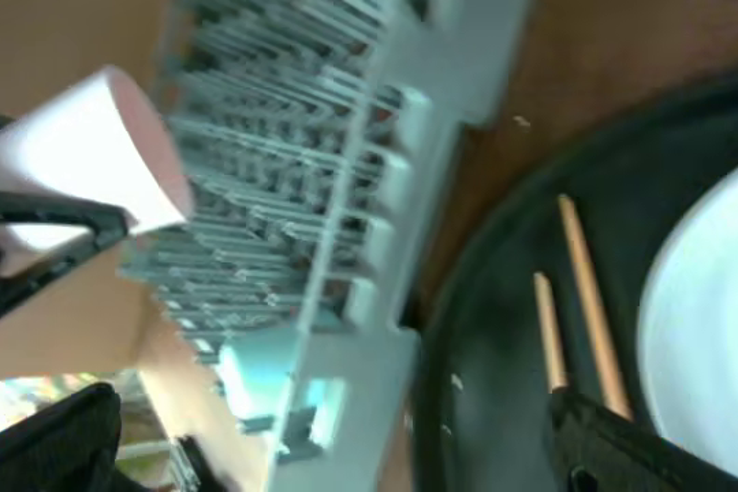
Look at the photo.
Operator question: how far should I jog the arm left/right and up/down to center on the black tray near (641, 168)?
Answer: right 0.158 metres, then up 0.013 metres
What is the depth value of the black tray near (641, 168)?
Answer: 0.223 metres
